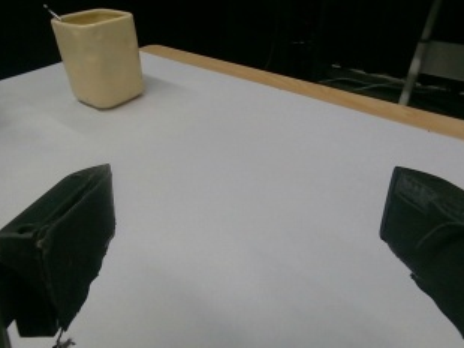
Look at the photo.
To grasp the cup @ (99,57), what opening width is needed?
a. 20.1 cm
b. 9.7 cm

b

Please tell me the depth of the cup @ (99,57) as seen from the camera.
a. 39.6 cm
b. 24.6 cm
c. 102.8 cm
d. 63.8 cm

a

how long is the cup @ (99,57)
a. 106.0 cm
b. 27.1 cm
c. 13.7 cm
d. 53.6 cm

c

